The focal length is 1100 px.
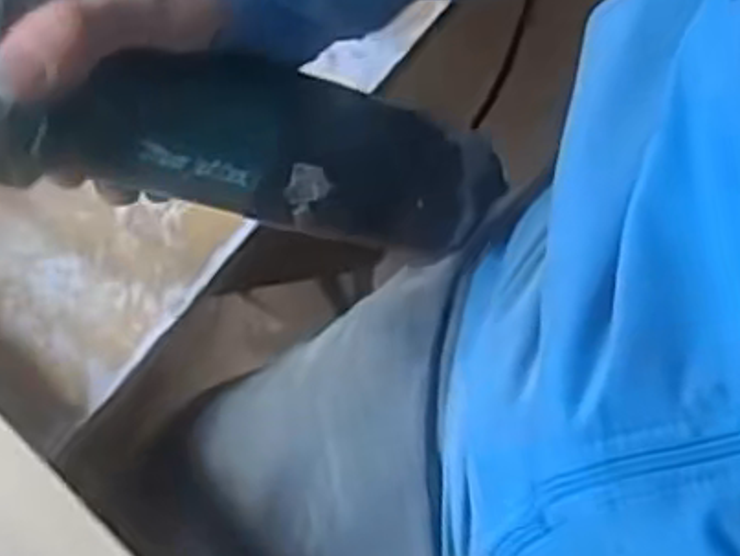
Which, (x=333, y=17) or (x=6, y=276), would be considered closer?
(x=333, y=17)

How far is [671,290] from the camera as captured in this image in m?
0.338

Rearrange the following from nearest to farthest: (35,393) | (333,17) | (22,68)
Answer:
1. (22,68)
2. (333,17)
3. (35,393)

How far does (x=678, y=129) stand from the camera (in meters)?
0.344

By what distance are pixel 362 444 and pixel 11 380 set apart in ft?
0.583

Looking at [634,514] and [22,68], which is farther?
[22,68]

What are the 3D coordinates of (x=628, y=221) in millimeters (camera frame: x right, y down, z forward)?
(83, -18, 352)

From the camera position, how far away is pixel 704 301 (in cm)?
33.5

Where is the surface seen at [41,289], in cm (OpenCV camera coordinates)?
(-16.7, 0.6, 56.1)

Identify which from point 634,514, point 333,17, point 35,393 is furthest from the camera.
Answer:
point 35,393

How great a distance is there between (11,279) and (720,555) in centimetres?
38.9

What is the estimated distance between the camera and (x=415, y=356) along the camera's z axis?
1.611 feet

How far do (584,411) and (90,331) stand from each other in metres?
0.302

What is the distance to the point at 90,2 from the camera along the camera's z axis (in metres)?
0.378

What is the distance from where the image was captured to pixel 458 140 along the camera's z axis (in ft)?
1.513

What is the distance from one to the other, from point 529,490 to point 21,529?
0.712ft

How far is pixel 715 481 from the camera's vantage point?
31.7 centimetres

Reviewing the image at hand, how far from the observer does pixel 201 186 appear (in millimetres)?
441

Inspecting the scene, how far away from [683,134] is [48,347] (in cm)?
34.0

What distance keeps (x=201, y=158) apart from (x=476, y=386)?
0.454 ft

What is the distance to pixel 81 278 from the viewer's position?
1.847ft

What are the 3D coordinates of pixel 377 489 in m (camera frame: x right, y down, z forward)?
(0.003, 0.093, 0.485)
